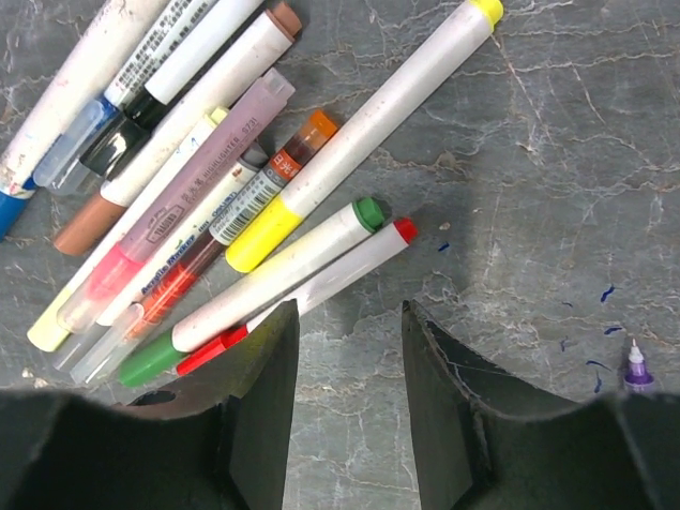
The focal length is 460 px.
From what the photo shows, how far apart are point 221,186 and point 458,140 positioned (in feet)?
0.272

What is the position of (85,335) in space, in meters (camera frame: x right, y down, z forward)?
(-0.098, 0.031, 0.181)

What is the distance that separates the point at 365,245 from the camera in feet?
0.532

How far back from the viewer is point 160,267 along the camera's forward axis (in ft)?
0.561

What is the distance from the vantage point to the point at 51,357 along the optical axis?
0.200 meters

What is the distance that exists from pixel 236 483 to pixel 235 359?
0.031 metres

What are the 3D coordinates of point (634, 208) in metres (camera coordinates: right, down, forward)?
(0.098, -0.016, 0.149)

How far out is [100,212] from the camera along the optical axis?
17.1cm

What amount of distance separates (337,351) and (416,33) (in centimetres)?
11.6

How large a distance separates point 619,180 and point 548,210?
0.024 m

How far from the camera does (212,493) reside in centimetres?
6.3

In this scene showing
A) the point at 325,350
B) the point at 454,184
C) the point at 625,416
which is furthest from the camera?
the point at 325,350

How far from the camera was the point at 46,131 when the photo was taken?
0.542 feet

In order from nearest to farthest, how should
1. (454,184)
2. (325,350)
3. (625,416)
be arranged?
(625,416) → (454,184) → (325,350)

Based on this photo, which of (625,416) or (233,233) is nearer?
(625,416)

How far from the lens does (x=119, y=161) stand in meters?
0.162

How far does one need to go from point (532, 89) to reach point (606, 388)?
108 mm

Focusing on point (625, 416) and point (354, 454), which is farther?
point (354, 454)

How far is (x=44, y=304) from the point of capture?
19.6cm

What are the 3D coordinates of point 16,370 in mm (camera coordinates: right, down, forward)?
(-141, 50, 205)

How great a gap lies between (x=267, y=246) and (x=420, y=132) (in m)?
0.067

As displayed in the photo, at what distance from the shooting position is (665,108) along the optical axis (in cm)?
14.2

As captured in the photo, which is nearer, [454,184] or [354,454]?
[454,184]
